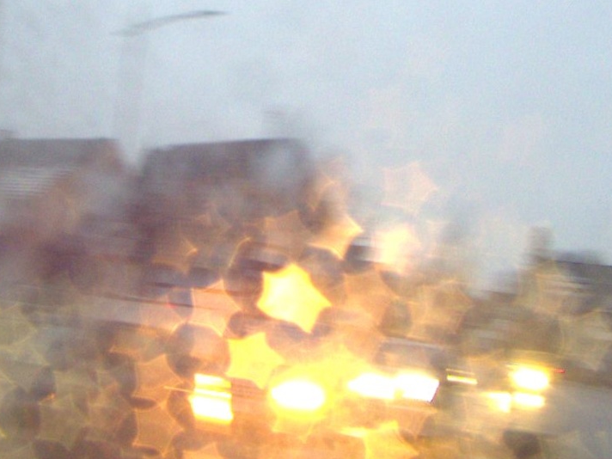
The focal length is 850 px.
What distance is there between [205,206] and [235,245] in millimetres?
3542

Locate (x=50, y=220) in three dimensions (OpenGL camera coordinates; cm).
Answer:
(-1187, 48, -3859)

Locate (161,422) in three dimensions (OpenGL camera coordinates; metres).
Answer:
(-1.38, -1.76, -7.89)

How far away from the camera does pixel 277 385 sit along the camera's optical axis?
11203 mm

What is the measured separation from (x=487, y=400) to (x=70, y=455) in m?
8.57

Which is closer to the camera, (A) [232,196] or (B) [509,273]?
(B) [509,273]

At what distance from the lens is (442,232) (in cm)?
3931

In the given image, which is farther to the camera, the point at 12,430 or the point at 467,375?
the point at 467,375

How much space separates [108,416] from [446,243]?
108 ft

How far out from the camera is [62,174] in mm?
39382

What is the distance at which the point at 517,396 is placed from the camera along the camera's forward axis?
13724 mm

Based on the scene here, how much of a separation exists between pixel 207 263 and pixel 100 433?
2452 centimetres

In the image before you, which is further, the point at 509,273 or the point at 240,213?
the point at 240,213

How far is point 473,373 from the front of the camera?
546 inches

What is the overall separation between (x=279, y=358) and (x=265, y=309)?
68.2 ft

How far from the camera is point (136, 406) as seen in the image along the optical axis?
761 cm

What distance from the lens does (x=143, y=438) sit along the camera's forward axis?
7708 millimetres

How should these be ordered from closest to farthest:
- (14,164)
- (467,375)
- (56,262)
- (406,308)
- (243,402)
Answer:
1. (243,402)
2. (467,375)
3. (56,262)
4. (14,164)
5. (406,308)

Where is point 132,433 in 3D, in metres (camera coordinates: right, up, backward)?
(-1.57, -1.78, -7.49)

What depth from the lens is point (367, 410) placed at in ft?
45.0

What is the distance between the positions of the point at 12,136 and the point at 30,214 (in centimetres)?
1030

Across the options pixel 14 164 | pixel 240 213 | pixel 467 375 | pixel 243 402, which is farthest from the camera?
pixel 14 164

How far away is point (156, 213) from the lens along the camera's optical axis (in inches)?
1399
